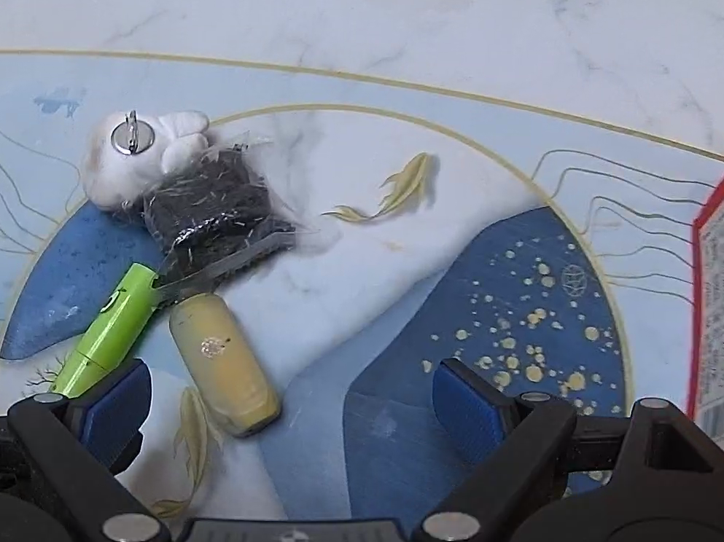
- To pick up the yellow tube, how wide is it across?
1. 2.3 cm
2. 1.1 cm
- 1. 2.3 cm
